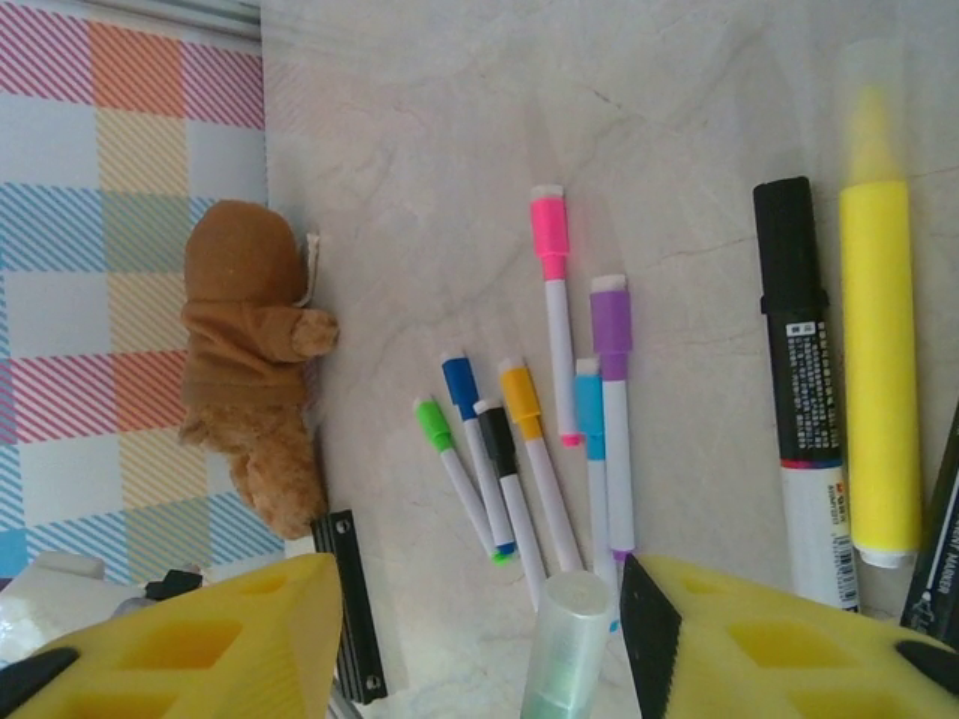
Input: What would the yellow highlighter at (880, 361) measure tip to tip, in centimeters?
Output: 13
Input: how far away is the black marker at (793, 345) from the camera in this shot
Measure in centimeters.
Output: 16
Input: How far does the yellow highlighter at (880, 361) lie from the point of view of this shot, in centimeters?
Output: 15
